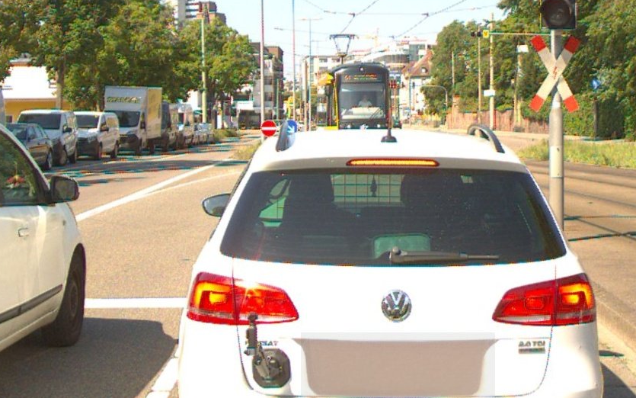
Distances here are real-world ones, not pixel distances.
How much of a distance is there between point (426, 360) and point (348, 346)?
28cm

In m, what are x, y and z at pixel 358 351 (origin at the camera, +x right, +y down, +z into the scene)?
(0.15, 0.52, 4.48)

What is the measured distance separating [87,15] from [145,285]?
150 ft

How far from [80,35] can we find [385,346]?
52.1 m

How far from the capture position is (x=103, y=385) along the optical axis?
7164mm

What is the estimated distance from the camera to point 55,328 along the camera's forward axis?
26.8ft

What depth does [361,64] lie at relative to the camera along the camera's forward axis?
49502 mm

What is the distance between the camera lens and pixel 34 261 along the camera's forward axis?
7.18 meters

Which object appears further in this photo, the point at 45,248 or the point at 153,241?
the point at 153,241

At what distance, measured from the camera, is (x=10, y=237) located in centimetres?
668

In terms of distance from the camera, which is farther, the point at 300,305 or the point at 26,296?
the point at 26,296

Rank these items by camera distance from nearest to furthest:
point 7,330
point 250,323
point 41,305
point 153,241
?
point 250,323
point 7,330
point 41,305
point 153,241

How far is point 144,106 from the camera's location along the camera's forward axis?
5904cm

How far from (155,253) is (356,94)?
36159 mm

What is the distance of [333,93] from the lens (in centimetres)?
4833

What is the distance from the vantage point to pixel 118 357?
7.98 meters

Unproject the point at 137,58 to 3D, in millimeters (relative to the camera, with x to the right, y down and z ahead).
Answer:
(-9645, -7186, 65973)

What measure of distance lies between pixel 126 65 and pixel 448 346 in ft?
201

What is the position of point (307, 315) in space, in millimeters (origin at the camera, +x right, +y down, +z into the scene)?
(-38, 415, 4684)

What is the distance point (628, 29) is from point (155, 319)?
148ft

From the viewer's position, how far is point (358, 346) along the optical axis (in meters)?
4.46

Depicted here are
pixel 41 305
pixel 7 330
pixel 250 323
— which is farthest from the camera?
pixel 41 305

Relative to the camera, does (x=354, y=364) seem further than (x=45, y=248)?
No
